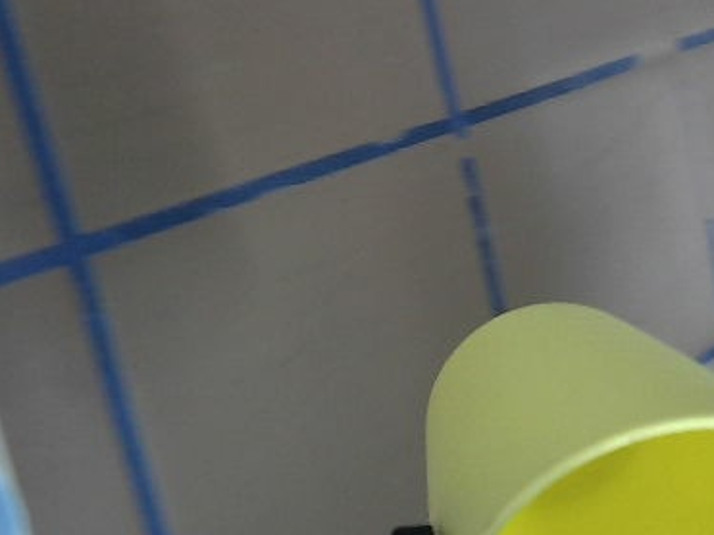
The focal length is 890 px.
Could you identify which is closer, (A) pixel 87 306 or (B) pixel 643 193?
(A) pixel 87 306

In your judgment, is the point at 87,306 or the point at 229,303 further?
the point at 229,303

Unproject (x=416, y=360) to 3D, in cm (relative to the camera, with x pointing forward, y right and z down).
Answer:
(51.8, 3.5, 5.4)

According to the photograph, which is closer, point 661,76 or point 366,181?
point 366,181

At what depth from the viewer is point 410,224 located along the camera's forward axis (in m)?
0.52

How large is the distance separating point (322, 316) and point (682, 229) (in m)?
0.34

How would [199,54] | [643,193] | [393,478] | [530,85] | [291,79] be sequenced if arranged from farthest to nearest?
[643,193]
[530,85]
[393,478]
[291,79]
[199,54]

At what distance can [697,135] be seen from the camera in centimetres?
69.0

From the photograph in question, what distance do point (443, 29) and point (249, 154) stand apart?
15.8cm

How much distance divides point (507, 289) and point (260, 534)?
0.22m

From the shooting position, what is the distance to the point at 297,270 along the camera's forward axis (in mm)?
470

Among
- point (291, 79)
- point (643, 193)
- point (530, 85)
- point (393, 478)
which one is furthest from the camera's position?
point (643, 193)

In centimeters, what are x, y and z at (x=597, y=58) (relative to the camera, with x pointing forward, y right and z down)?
(62.1, 16.8, -14.6)

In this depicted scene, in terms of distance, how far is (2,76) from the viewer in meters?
0.38

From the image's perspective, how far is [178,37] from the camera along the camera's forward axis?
1.418 feet

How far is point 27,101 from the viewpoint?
39.0 cm

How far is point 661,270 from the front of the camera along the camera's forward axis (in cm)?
66.0

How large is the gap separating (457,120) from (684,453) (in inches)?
14.90

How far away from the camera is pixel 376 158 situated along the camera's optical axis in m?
0.50

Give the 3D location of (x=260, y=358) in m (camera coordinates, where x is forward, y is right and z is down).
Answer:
(0.456, -0.049, 0.047)

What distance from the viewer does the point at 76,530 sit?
1.307 ft

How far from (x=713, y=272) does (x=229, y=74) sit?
438 mm

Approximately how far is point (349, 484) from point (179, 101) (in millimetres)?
222
